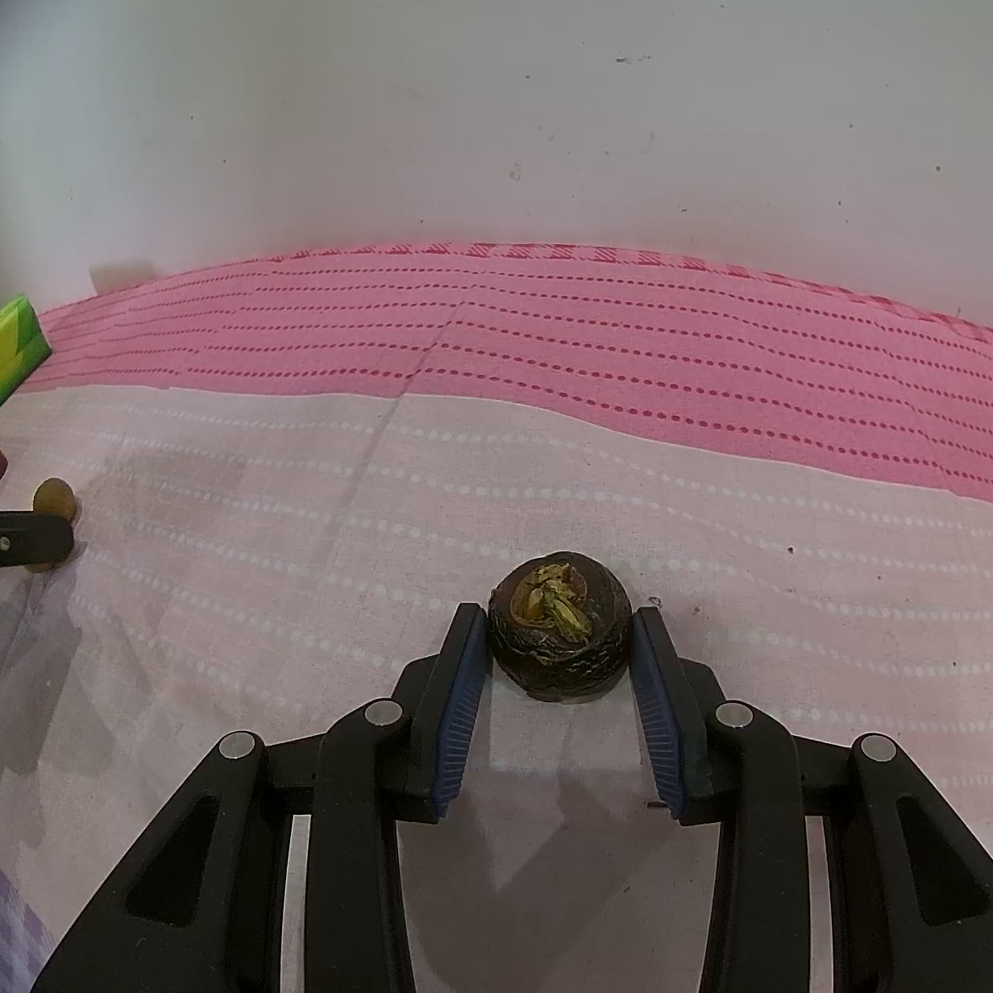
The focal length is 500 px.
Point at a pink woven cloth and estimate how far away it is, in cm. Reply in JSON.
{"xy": [882, 510], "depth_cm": 15.4}
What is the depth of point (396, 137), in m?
0.23
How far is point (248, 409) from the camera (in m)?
0.19
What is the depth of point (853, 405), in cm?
18.9
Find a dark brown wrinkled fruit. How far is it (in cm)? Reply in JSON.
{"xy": [559, 616], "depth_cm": 10.9}
